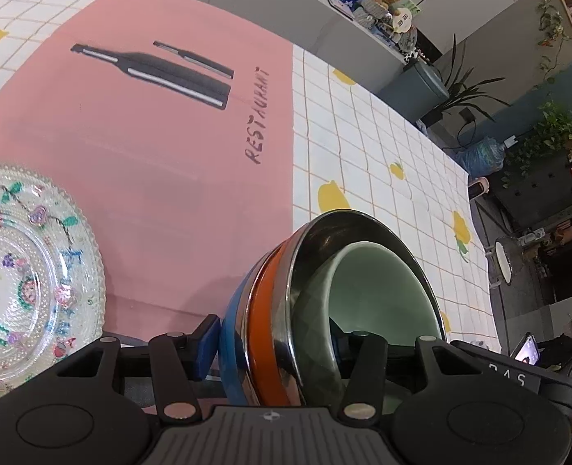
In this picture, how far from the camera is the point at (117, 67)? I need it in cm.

21.5 centimeters

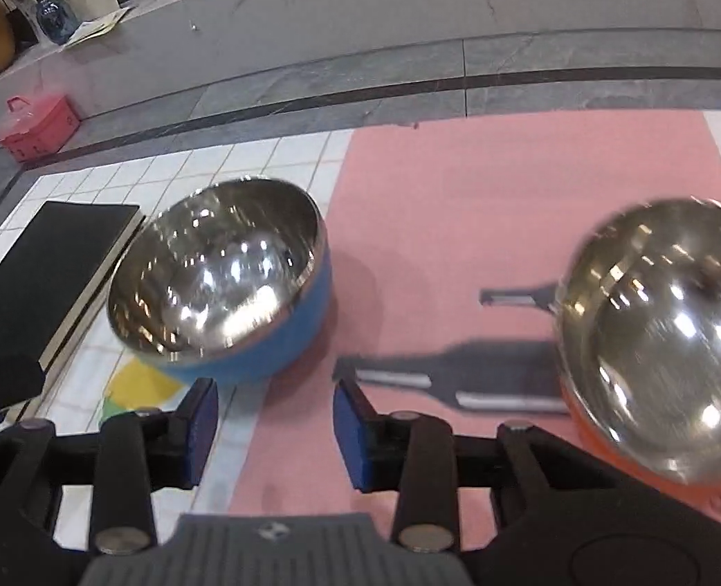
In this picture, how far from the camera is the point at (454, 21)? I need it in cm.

114.6 centimeters

